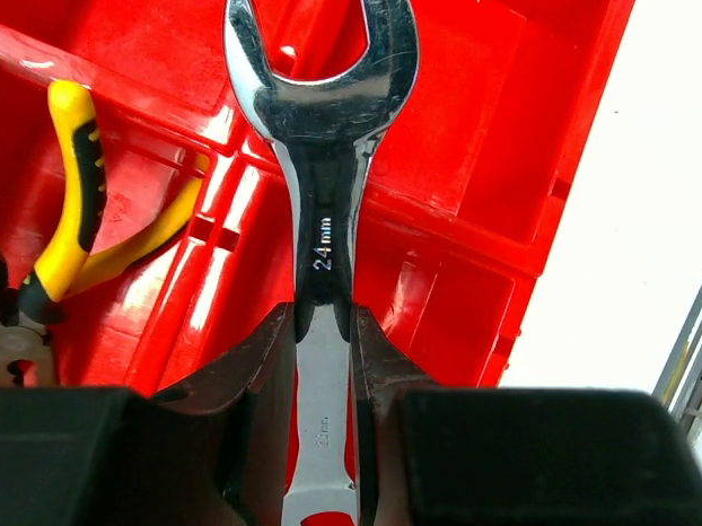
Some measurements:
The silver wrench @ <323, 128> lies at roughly 10.9 centimetres from the camera.
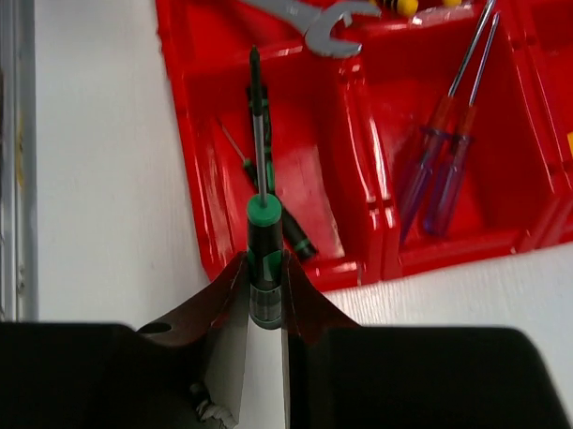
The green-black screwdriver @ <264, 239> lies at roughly 12.6 centimetres from the camera.
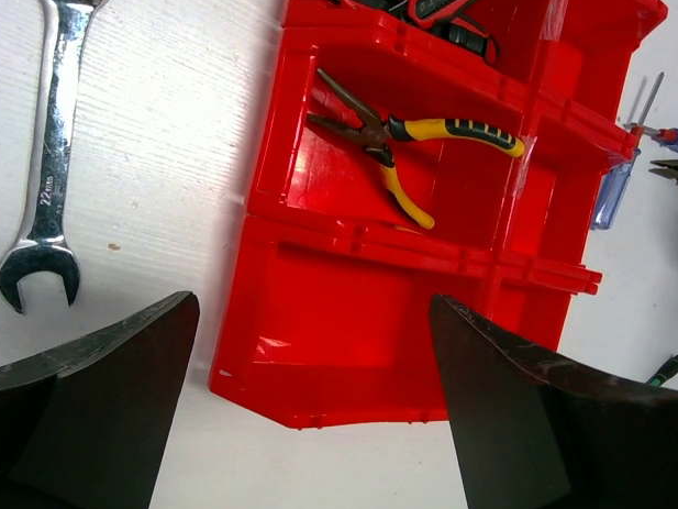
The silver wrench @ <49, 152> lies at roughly 24.3 centimetres from the camera.
